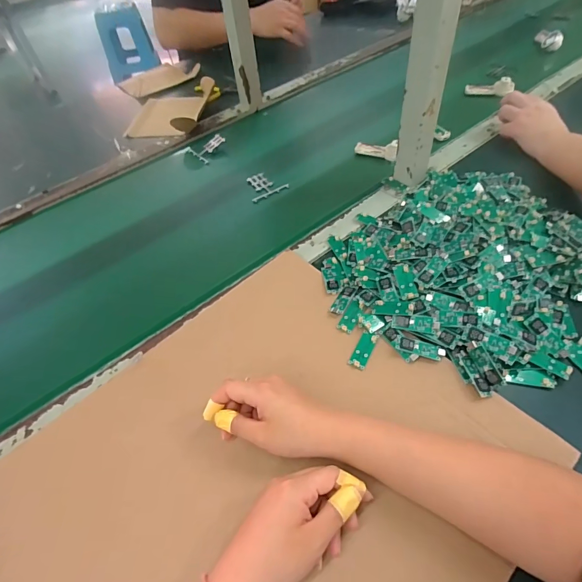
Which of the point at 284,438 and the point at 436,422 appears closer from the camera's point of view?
the point at 284,438

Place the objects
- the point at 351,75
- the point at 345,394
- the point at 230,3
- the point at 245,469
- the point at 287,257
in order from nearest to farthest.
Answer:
the point at 245,469 → the point at 345,394 → the point at 287,257 → the point at 230,3 → the point at 351,75

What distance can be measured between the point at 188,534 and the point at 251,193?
19.66 inches

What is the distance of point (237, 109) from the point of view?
32.54 inches

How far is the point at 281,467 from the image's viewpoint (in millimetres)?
358

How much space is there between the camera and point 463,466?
29.9 centimetres

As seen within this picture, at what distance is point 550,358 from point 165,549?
41.9 cm

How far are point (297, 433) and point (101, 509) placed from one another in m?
0.193

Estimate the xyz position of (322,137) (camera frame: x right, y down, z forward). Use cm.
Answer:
(6.3, -30.9, 75.6)

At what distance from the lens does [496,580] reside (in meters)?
0.290

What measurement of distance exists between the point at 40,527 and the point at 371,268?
1.426 ft

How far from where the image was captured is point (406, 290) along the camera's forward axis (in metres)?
0.449

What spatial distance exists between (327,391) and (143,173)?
22.38 inches

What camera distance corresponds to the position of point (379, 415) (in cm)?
38.2

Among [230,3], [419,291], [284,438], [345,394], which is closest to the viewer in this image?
[284,438]

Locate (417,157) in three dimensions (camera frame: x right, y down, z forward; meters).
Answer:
(0.191, -0.202, 0.567)

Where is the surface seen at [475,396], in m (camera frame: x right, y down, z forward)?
(0.189, 0.108, 0.384)

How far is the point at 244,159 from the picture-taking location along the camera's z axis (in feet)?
2.373

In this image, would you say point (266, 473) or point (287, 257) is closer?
point (266, 473)

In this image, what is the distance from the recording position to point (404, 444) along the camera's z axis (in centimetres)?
31.7

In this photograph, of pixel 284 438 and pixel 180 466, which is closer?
pixel 284 438

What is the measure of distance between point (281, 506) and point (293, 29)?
3.663 ft

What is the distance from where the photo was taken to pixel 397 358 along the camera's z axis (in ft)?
1.361
